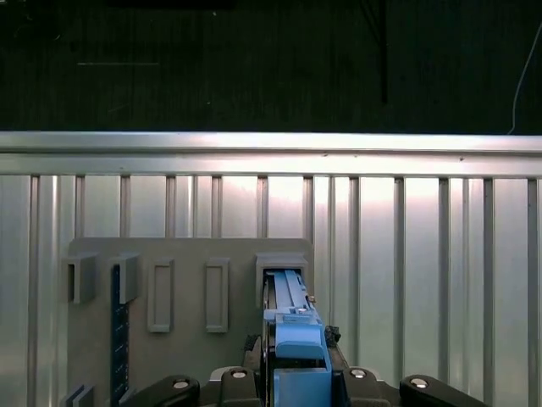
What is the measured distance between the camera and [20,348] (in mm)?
285

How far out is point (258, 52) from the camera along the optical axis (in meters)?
1.10

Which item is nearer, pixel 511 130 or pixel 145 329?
pixel 145 329

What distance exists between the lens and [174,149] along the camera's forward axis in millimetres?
290

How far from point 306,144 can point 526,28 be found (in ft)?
4.36

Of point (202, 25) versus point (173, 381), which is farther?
point (202, 25)

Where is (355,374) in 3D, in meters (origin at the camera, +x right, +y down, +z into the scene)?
(0.029, 0.056, 0.112)

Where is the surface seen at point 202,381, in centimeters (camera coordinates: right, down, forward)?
(-5.6, 14.5, 28.0)

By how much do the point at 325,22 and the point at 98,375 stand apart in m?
1.17

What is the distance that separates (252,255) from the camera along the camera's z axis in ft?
0.93

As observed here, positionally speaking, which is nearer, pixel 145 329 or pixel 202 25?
pixel 145 329

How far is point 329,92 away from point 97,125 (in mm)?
764

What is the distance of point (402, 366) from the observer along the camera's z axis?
292mm

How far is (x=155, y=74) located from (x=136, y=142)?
922 millimetres

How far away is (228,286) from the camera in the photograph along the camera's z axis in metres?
0.28

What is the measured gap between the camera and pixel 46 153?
288 millimetres

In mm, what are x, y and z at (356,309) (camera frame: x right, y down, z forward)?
(75, 88, 292)

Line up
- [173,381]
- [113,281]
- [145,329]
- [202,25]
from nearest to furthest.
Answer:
[173,381] < [113,281] < [145,329] < [202,25]

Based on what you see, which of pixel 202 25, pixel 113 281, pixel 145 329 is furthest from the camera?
pixel 202 25

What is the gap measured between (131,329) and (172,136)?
0.545ft

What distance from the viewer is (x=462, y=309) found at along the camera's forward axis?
0.29m

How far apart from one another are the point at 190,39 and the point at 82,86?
0.39m

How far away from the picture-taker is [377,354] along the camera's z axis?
0.29m
